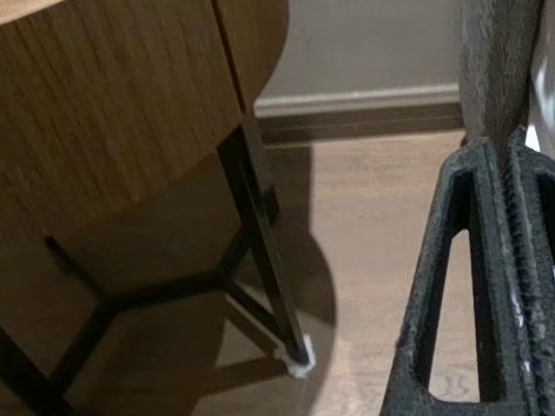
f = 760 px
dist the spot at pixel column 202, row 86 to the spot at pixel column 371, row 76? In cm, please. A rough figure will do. 57 cm
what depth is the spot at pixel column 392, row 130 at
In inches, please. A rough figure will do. 44 in
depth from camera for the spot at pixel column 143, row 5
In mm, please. 432 mm
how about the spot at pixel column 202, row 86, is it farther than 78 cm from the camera no
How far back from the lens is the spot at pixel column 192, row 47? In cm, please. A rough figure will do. 48 cm
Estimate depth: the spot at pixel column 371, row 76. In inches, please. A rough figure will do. 41 in
